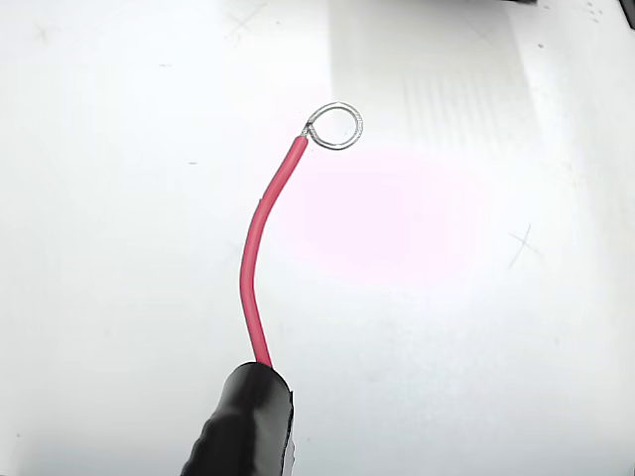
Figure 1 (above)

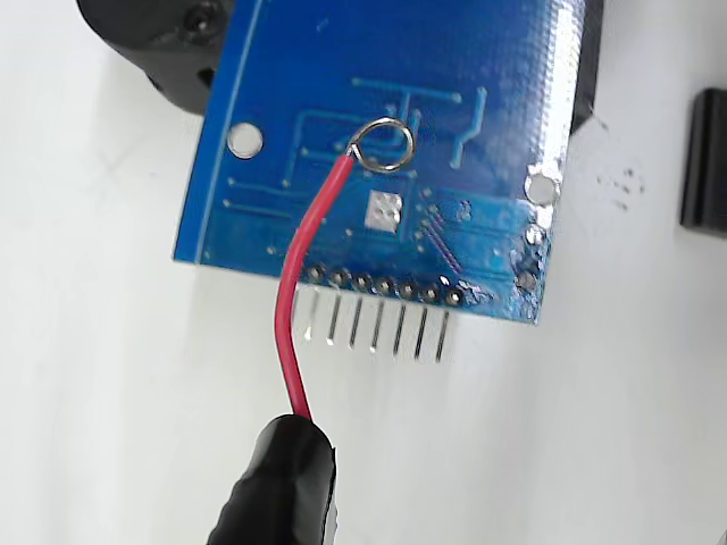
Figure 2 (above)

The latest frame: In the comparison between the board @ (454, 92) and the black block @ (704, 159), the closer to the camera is the board.
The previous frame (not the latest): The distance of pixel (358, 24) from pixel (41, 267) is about 18.1 centimetres.
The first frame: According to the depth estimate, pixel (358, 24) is 30.9 centimetres from the camera.
